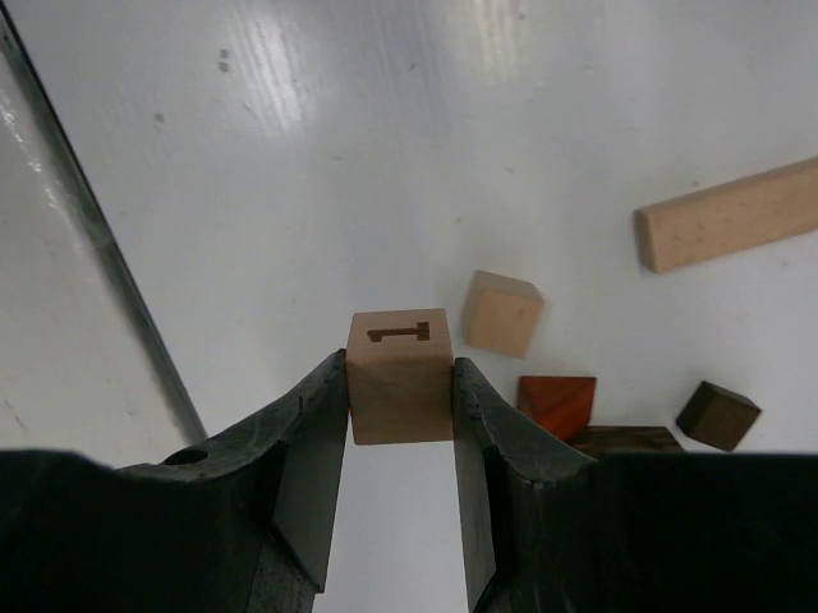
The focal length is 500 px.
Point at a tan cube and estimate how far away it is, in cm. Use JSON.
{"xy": [399, 350], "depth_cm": 13.8}
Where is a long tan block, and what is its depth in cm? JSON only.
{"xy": [768, 207], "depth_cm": 22.4}
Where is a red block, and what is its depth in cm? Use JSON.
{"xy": [557, 402], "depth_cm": 25.0}
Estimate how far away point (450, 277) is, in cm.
25.3
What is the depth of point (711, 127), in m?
0.23
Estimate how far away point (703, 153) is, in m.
0.23
